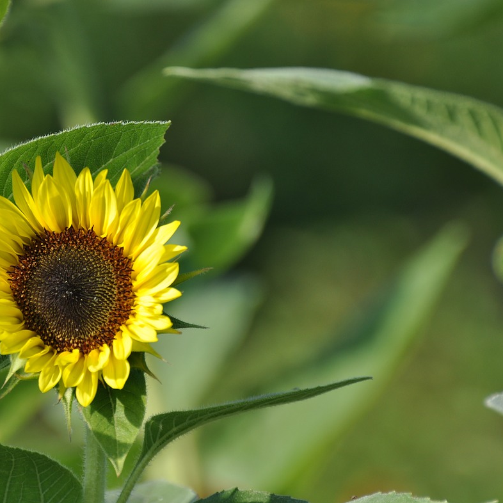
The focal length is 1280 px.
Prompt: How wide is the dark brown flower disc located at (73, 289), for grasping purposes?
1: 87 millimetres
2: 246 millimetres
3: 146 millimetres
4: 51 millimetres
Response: 4

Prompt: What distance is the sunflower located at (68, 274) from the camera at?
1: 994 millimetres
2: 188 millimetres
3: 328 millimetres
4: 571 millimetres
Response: 4

